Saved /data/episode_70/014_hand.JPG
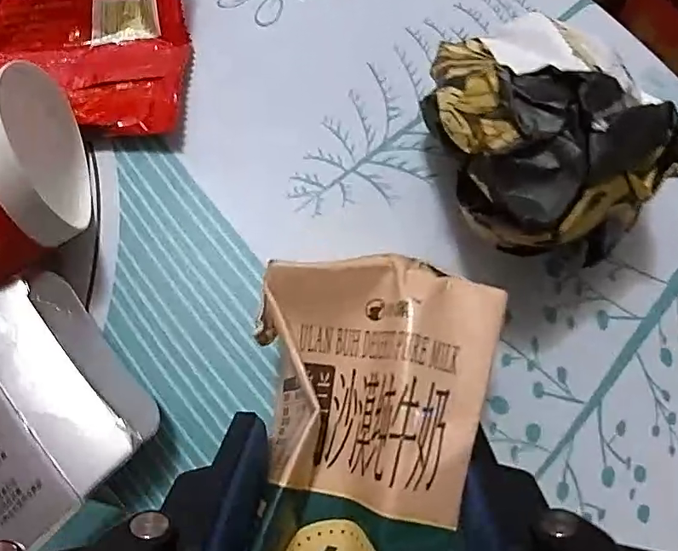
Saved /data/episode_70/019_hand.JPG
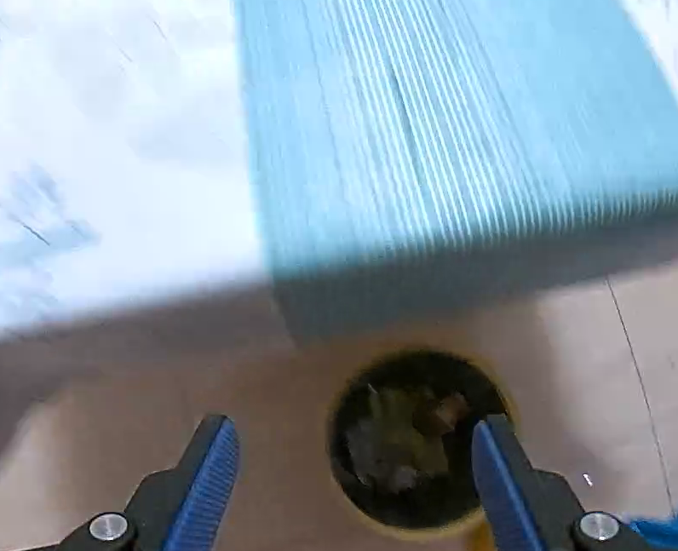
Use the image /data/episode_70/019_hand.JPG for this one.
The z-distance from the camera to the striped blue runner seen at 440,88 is 9.1 inches.
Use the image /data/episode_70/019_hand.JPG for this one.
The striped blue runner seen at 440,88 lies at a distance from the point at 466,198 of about 2.2 inches.
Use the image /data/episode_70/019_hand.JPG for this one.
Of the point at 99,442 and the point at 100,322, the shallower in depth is the point at 100,322.
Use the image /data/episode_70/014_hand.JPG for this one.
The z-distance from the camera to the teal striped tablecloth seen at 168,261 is 5.2 inches.
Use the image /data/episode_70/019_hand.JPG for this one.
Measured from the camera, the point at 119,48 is 9.3 inches away.
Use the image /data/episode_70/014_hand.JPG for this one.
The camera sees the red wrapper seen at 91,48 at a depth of 6.0 inches.
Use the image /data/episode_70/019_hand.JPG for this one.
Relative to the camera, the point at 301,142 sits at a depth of 8.7 inches.
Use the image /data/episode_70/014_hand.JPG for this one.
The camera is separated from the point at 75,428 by 3.8 inches.
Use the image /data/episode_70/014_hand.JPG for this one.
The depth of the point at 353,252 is 5.3 inches.
